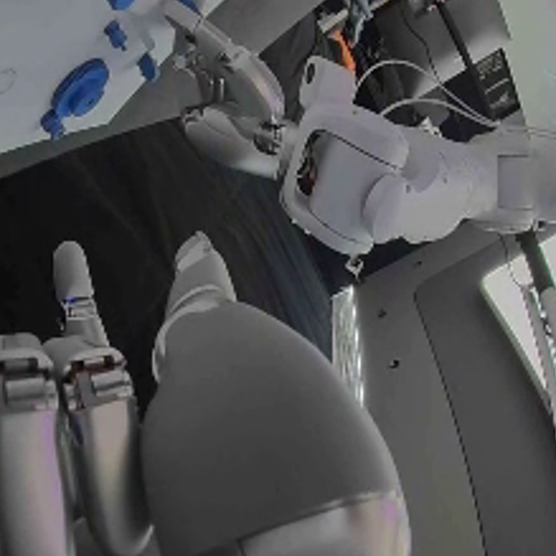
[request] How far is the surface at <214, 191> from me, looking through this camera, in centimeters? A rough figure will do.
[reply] 174 centimeters
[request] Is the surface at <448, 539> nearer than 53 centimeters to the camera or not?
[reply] Nope
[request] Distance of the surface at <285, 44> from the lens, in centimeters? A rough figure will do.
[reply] 137 centimeters
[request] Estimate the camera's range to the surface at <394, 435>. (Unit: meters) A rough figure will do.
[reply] 1.79 meters
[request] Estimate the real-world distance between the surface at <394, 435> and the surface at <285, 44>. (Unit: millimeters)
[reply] 1633 millimeters
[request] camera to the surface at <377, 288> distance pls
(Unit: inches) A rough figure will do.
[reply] 109 inches
